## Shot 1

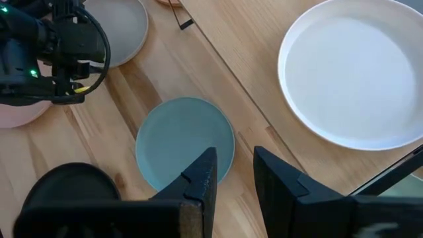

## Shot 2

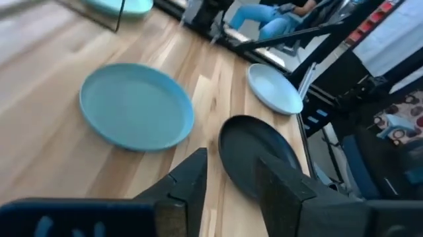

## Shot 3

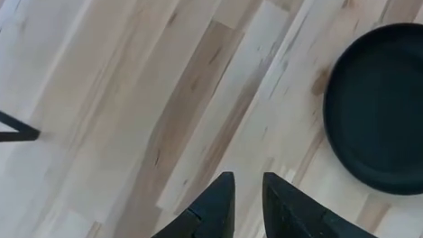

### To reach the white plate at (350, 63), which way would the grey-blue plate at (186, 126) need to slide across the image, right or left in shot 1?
right

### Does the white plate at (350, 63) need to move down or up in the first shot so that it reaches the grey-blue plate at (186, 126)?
down

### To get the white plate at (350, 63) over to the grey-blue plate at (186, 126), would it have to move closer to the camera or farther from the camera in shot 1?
farther

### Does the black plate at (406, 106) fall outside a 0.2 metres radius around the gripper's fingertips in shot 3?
yes

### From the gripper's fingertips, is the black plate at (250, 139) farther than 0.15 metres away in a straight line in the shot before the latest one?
yes

